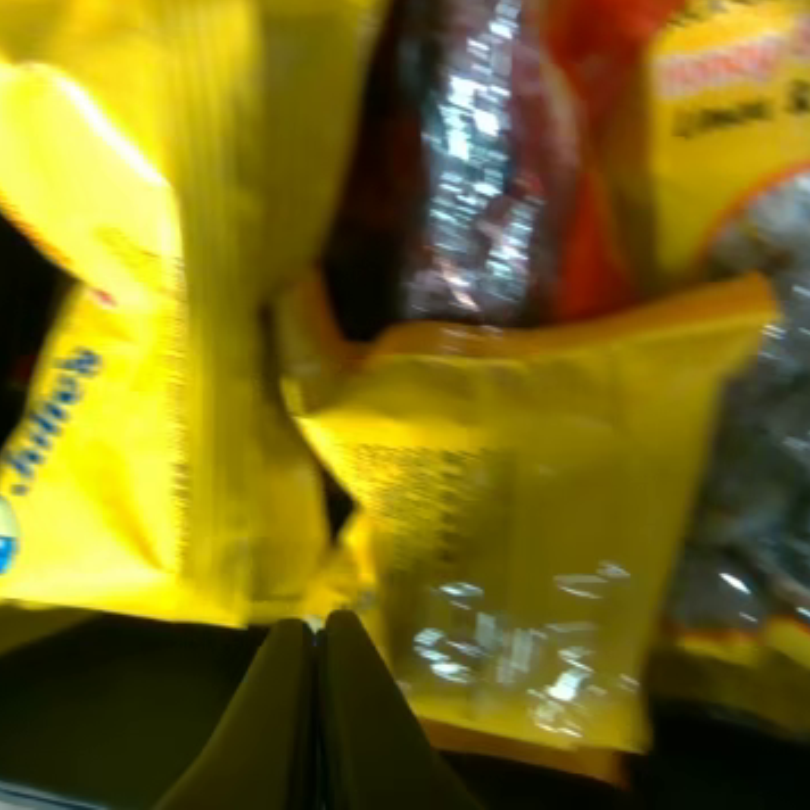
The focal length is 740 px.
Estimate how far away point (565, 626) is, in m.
0.102
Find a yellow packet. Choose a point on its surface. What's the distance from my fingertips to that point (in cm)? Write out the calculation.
Where the fingertips would meet: pixel (312, 668), depth ≈ 9.5 cm
Yellow packet: pixel (510, 442), depth ≈ 9.7 cm
Ahead = object depth − fingertip depth = 9.7 − 9.5 = 0.2 cm
Right of the fingertips ≈ 2.6 cm
Down from the fingertips ≈ -2.9 cm
Straight-line distance = √(ahead² + right² + down²) = √(0.2² + 2.6² + (-2.9)²) = 3.9 cm
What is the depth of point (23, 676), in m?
0.124
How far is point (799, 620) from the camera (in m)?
0.117
